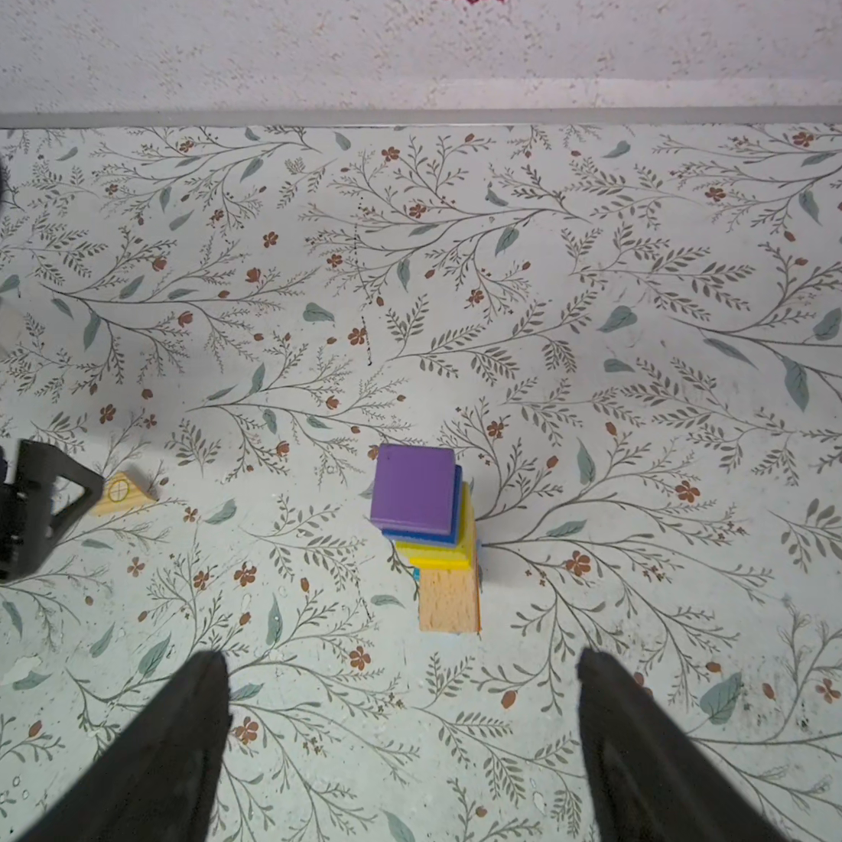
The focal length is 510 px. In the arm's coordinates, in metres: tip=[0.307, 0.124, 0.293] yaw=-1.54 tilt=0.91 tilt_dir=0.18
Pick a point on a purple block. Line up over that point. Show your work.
Purple block: pixel (416, 469)
Going straight down, the gripper lands at: (477, 652)
Error right in the image: about -0.009 m
Error up in the image: about 0.062 m
Image right, in the arm's axes = (cos(yaw), sin(yaw)) = (cos(-1.54), sin(-1.54)) = (0.031, -1.000)
Image up, in the arm's axes = (-sin(yaw), cos(yaw)) = (1.000, 0.031)
Move = error right * image right + error up * image up = -0.009 * (0.031, -1.000) + 0.062 * (1.000, 0.031) = (0.062, 0.011) m
Target = tip + move = (0.307, 0.124) + (0.062, 0.011) = (0.369, 0.135) m
Length of the move = sqrt(0.062^2 + 0.011^2) = 0.063 m
Lined up to begin with (within 0.02 m)? 0.063 >= 0.02, so no
